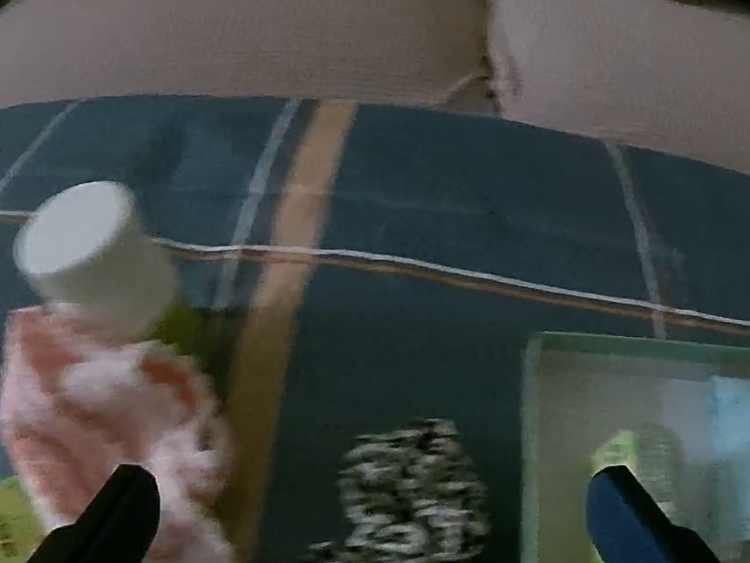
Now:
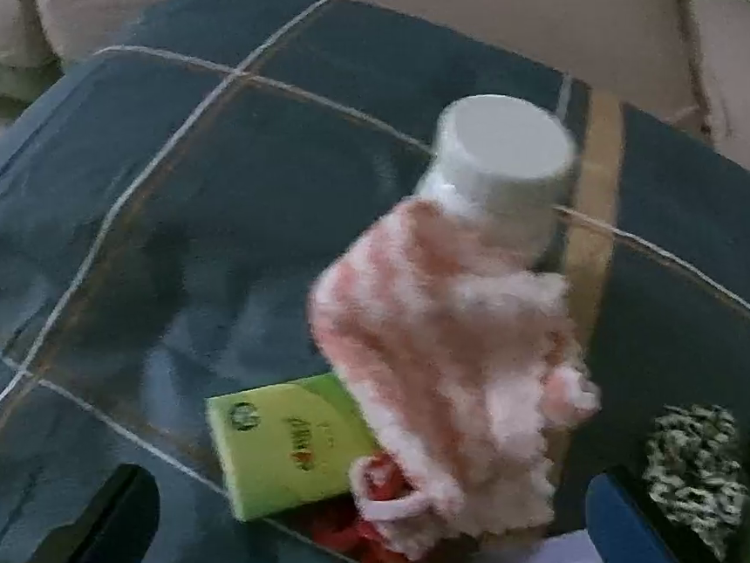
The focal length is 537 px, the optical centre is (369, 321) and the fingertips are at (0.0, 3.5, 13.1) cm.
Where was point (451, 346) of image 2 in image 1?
[100, 428]
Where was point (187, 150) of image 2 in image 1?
out of view
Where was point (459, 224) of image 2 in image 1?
[54, 320]
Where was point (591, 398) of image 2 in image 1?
[208, 456]
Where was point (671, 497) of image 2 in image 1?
[375, 538]
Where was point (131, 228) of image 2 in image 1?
out of view
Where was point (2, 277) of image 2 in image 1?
out of view
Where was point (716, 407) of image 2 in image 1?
[431, 420]
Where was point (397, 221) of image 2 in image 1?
[16, 333]
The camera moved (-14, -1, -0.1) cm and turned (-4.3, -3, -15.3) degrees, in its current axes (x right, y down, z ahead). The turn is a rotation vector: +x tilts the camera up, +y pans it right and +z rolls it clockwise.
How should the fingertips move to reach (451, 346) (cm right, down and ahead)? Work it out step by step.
In image 1: (100, 428)
Lens distortion: too large to triangulate
Depth ~ 20.4 cm
Right of the camera = (x - centre x) * depth / focal length = (451 - 369) * 20.4 / 537 = 3.1 cm
Down from the camera = (y - centre y) * depth / focal length = (346 - 321) * 20.4 / 537 = 0.9 cm
From the fingertips = (right, down, depth) - fingertips = (3.1, 0.9, 20.4) - (0.0, 3.5, 13.1) = (3.1, -2.6, 7.3) cm
Would closing now pinch that exact spot? no
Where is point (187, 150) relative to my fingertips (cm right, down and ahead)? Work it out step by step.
In image 1: out of view, so can't triangulate
Depth ~ 26.8 cm
Right of the camera ~ -9.8 cm
Down from the camera ~ -9.3 cm
From the fingertips = (right, down, depth) - fingertips = (-9.8, -9.3, 26.8) - (0.0, 3.5, 13.1) = (-9.8, -12.8, 13.7) cm
Would closing now pinch that exact spot? no
